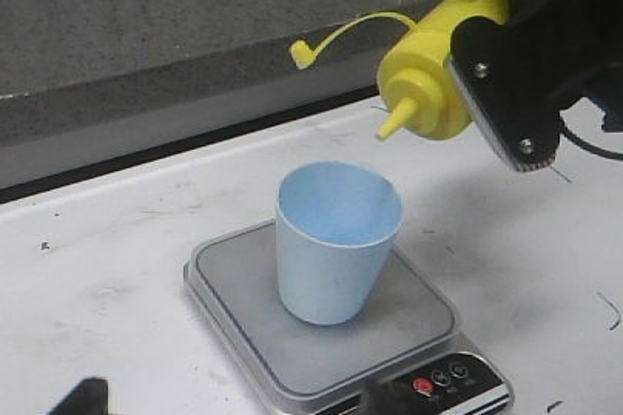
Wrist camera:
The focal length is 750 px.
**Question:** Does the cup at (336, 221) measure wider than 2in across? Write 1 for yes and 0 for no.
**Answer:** 1

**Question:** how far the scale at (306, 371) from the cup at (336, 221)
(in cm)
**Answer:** Roughly 9.8cm

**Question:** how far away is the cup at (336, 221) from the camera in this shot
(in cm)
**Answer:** Roughly 48.1cm

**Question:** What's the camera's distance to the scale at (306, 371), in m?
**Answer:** Roughly 0.453m

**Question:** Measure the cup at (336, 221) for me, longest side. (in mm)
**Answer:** Roughly 99mm

